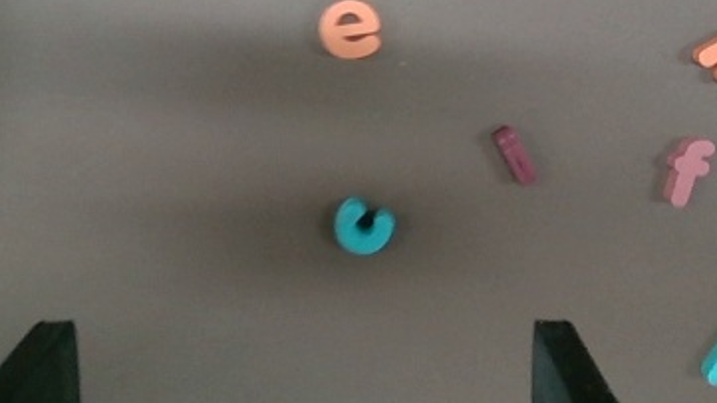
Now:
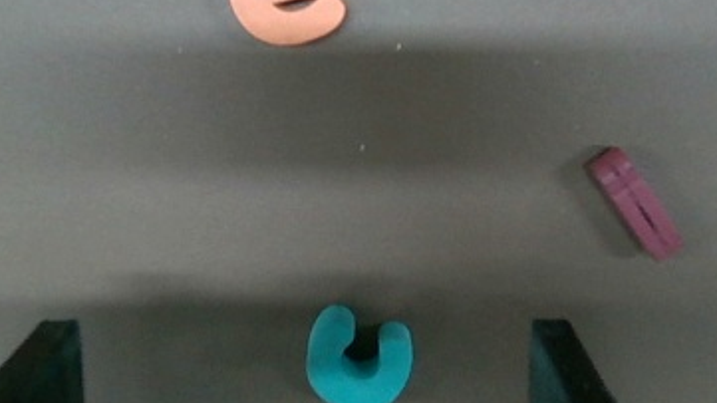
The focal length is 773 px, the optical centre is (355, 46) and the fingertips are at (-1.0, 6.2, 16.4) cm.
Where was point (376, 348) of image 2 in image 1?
[373, 220]
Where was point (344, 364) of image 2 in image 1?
[355, 228]
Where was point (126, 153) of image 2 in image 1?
[238, 107]
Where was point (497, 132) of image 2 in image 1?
[448, 113]
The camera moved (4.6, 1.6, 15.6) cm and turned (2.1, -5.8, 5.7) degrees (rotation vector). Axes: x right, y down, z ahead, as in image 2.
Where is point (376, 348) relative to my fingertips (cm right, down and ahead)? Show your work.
Same point in image 1: (373, 220)
Lens distortion: small
Without the rotation = (373, 220) rotated by (-2.1, 5.8, -5.7) degrees = (471, 245)
Disparity in y = 245 − 348 = -103 px
Pixels from centre = 245 − 46 = 199 px
Depth = (focal length × move down − pixels from centre × move ahead) ÷ disparity = (773 × 1.6 − 199 × 15.6) ÷ (-103) = (1236.8 − 3104.4) ÷ (-103) = -1867.6 ÷ (-103) = 18.1 cm
Right of the camera = (x − centre x) × depth ÷ focal length = (376 − 355) × 18.1 ÷ 773 = 0.5 cm
Down from the camera = (y − centre y) × depth ÷ focal length = (348 − 46) × 18.1 ÷ 773 = 7.1 cm
From the fingertips = (right, down, depth) − fingertips = (0.5, 7.1, 18.1) − (-1.0, 6.2, 16.4) = (1.5, 0.9, 1.7) cm
Would the fingertips close on that exact spot? no
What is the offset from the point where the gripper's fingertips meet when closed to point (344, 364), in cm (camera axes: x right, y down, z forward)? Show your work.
Same point in image 1: (355, 228)
Lens distortion: small
Without the rotation = (355, 228) rotated by (-2.1, 5.8, -5.7) degrees = (454, 255)
Disparity in x = 454 − 344 = 110 px
Pixels from centre = 454 − 355 = 99 px
Depth = (focal length × move right − pixels from centre × move ahead) ÷ disparity = (773 × 4.6 − 99 × 15.6) ÷ 110 = (3555.8 − 1544.4) ÷ 110 = 2011.4 ÷ 110 = 18.3 cm
Right of the camera = (x − centre x) × depth ÷ focal length = (344 − 355) × 18.3 ÷ 773 = -0.3 cm
Down from the camera = (y − centre y) × depth ÷ focal length = (364 − 46) × 18.3 ÷ 773 = 7.5 cm
From the fingertips = (right, down, depth) − fingertips = (-0.3, 7.5, 18.3) − (-1.0, 6.2, 16.4) = (0.7, 1.3, 1.9) cm
Would the fingertips close on that exact spot? no
